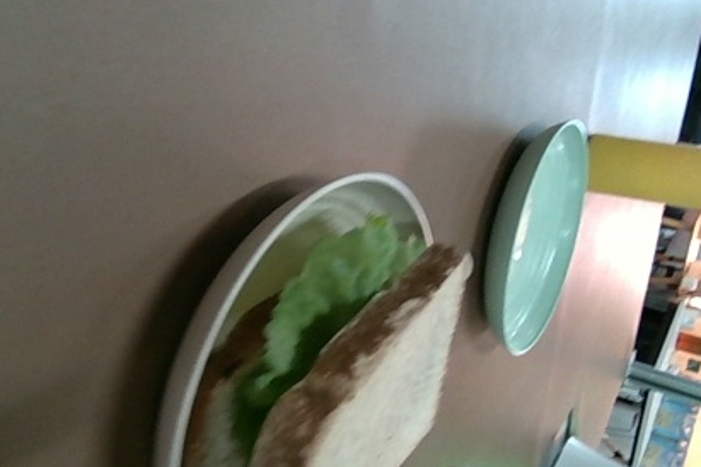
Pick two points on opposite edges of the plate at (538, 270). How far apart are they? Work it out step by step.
Actual span ≈ 18.3 cm
Edge pixels: (503, 342), (565, 124)
Apparent span = √((565 - 503)² + (342 - 124)²) = 227 px
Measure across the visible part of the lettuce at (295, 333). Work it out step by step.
Actual span ≈ 9.9 cm
Edge pixels: (235, 404), (391, 221)
Apparent span = √((391 - 235)² + (404 - 221)²) = 240 px
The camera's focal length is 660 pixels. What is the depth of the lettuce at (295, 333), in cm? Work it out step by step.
Depth = focal length × actual span / apparent span = 660 × 9.9 / 240 = 27.2 cm
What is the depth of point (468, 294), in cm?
49.6
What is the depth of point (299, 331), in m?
0.257
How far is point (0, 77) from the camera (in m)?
0.170
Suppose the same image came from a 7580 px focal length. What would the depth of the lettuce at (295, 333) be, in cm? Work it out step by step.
Depth = focal length × actual span / apparent span = 7580 × 9.9 / 240 = 312.7 cm
